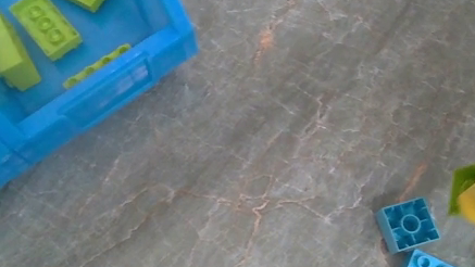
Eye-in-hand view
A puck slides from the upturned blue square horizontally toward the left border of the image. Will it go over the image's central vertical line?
yes
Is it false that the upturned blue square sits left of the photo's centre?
yes
